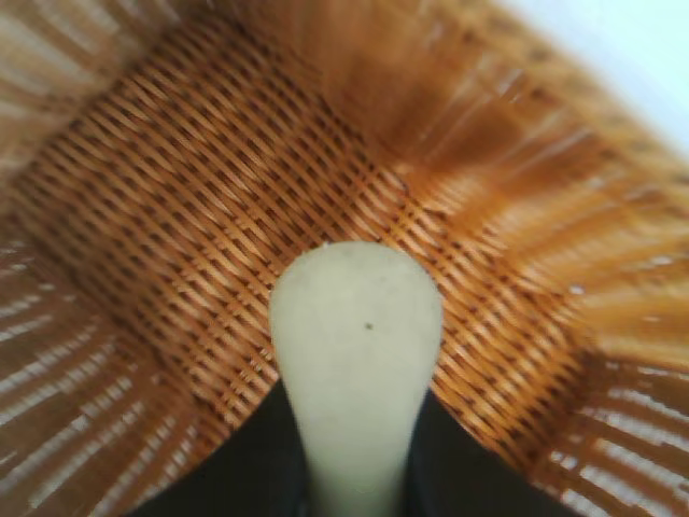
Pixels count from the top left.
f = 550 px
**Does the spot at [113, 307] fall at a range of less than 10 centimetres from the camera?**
No

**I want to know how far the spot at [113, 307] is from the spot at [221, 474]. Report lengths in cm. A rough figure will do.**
11 centimetres

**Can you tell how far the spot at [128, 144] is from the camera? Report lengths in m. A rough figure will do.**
0.17 metres

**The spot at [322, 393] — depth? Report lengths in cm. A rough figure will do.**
9 centimetres

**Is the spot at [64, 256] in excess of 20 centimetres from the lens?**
No

